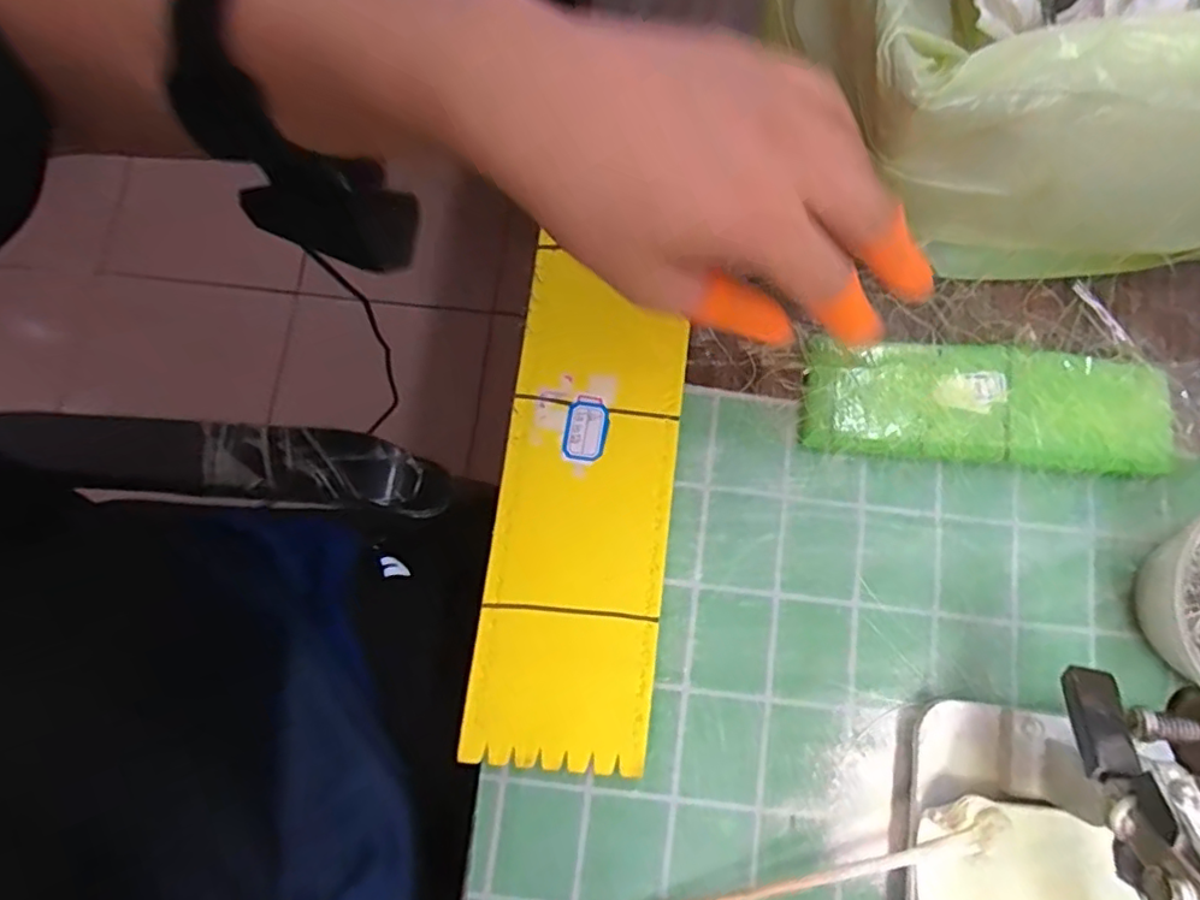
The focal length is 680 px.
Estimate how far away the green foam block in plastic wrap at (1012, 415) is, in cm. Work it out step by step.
Opposite edges: (802, 390), (1176, 422)
Physical size ≈ 18.8 cm
Size in the image = √((1176 − 802)² + (422 − 390)²) = 375 px
Depth = focal length × physical size ÷ size in the image = 680 × 18.8 ÷ 375 = 34.1 cm
